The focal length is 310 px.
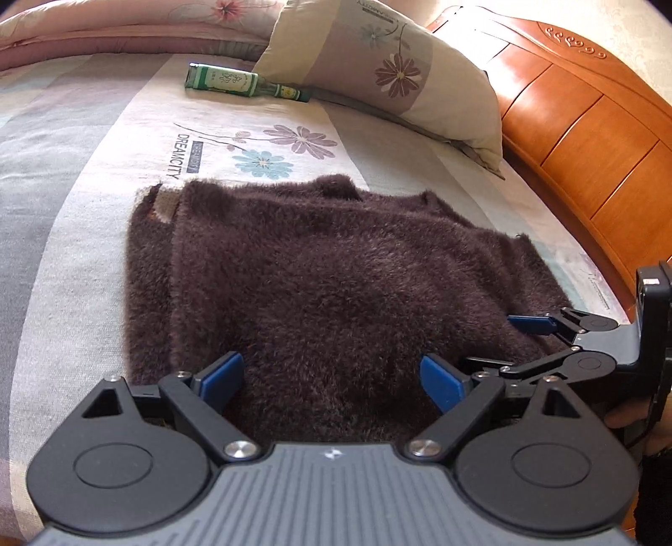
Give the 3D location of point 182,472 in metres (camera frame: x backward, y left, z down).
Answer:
(-0.052, 0.032, 0.041)

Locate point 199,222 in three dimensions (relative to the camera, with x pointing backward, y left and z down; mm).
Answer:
(-199, 92, -42)

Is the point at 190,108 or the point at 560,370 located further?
the point at 190,108

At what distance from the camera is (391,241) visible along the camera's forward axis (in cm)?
26.0

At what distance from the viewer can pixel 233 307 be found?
0.17 m

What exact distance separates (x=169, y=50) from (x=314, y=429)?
91.9 centimetres

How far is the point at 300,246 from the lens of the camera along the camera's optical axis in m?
0.23

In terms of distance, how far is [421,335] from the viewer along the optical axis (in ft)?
0.68

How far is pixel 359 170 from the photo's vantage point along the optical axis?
1.430ft

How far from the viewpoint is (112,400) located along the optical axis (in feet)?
0.26

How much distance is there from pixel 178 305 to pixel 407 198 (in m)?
0.33

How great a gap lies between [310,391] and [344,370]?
0.082ft

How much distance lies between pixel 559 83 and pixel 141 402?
4.457ft

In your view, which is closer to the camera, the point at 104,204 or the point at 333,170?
the point at 104,204

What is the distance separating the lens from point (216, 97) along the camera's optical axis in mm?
454

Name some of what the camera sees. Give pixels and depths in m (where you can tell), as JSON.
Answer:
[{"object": "flowered pillow", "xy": [399, 72], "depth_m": 0.565}, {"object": "green glass bottle", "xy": [244, 82]}, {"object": "flowered bedsheet", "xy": [63, 210]}, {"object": "dark brown fuzzy sweater", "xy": [336, 273], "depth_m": 0.218}, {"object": "wooden headboard", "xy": [588, 126]}]

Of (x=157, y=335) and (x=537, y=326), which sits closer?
(x=157, y=335)

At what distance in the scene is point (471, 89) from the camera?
2.072ft
